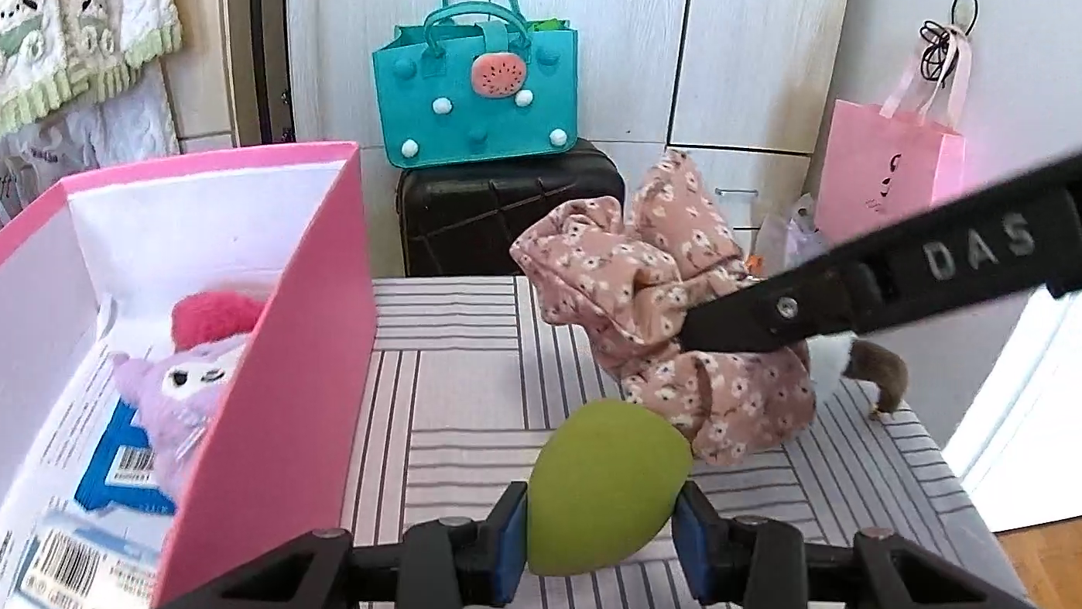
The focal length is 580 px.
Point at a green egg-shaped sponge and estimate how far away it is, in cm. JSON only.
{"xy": [609, 476], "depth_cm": 14.2}
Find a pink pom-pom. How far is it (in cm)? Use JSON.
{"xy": [205, 318], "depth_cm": 24.7}
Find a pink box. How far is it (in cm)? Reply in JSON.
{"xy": [114, 245], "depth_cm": 24.6}
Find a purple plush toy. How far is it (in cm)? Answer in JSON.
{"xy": [175, 391], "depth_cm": 18.9}
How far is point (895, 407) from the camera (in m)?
0.298
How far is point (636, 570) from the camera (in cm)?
21.8
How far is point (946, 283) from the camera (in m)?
0.084
